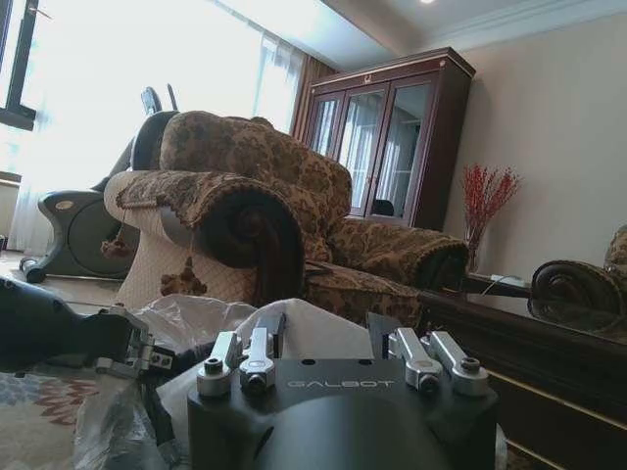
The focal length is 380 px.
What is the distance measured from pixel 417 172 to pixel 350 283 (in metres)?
1.859

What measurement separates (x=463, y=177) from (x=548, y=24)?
3.760ft

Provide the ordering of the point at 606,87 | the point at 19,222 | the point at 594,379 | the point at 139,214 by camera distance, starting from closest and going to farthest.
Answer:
1. the point at 594,379
2. the point at 139,214
3. the point at 606,87
4. the point at 19,222

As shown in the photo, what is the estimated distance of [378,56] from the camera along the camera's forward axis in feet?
11.347

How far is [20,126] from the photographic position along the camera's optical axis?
8.391ft

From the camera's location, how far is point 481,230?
8.474 feet

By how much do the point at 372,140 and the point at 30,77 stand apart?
247.9cm

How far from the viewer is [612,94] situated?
2260 mm

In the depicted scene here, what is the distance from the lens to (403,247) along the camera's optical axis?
1.507 meters

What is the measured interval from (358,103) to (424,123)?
782 mm

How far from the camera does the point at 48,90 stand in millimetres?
2625

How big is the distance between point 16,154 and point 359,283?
2.769 metres

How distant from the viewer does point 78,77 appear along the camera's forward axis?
2.722 m

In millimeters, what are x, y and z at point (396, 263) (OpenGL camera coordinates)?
(331, -94, -1436)

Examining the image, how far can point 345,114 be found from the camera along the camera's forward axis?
11.144 feet

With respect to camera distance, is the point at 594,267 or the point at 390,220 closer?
the point at 594,267

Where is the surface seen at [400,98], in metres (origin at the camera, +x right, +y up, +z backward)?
(0.721, 1.100, -2.978)

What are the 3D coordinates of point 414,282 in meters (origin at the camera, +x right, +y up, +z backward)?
(0.389, -0.159, -1.393)

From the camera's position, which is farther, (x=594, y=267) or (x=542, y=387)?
(x=594, y=267)

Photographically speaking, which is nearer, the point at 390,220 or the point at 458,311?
the point at 458,311

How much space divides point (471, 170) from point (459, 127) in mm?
491

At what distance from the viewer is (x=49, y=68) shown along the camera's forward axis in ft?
8.561

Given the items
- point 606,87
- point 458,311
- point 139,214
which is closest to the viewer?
point 458,311
